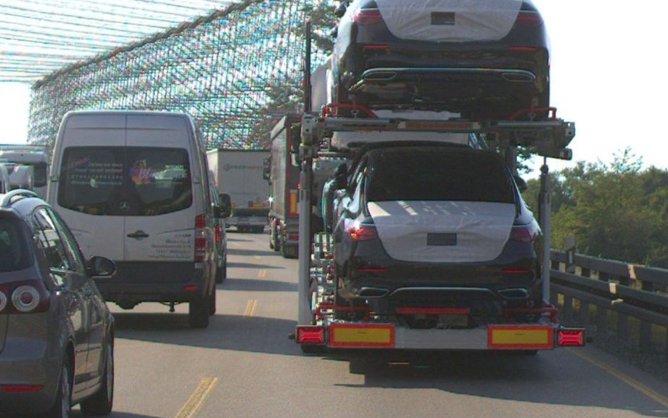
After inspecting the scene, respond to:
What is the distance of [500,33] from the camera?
21.0 metres

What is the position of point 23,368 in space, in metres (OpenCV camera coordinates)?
(-1.81, 0.92, 14.56)

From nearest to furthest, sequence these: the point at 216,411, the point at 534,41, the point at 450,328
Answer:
the point at 216,411 → the point at 534,41 → the point at 450,328

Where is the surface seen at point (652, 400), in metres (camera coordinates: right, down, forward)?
(2.51, 1.50, 19.49)

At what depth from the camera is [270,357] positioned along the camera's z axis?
24.8 m

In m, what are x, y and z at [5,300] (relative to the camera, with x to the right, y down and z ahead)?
(-1.92, 0.53, 14.64)

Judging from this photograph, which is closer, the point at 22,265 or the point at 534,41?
the point at 22,265

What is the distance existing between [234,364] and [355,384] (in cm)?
273

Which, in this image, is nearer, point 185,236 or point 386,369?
point 386,369

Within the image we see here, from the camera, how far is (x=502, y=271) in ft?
68.8

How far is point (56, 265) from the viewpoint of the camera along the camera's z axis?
1481cm

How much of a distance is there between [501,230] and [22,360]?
727cm

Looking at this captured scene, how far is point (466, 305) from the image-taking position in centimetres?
2314

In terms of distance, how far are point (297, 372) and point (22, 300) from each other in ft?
26.1

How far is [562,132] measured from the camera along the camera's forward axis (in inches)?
957

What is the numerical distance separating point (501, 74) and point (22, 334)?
24.7 feet

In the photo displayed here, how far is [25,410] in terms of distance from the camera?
1461 cm

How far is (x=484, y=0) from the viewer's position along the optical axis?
2102 centimetres

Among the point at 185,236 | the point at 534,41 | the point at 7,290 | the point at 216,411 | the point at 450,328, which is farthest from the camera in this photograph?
the point at 185,236

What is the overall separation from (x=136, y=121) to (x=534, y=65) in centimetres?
939

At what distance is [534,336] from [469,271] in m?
0.84

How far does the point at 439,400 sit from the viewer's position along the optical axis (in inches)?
764

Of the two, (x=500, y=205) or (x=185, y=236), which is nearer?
(x=500, y=205)
